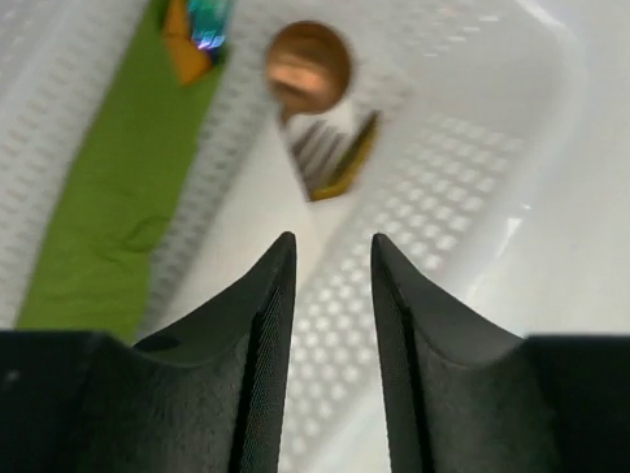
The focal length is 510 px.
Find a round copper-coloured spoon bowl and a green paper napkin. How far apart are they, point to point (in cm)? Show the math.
Round copper-coloured spoon bowl: pixel (309, 65), depth ≈ 26.5 cm
Green paper napkin: pixel (122, 183), depth ≈ 26.9 cm
Gap across the image ≈ 11.7 cm
Depth gap = 26.9 - 26.5 = 0.4 cm
Distance = √(gap across the image² + depth gap²) = √(11.7² + 0.4²) = 11.7 cm
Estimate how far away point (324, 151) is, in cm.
28.7
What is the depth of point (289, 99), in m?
0.272
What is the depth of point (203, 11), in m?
0.265
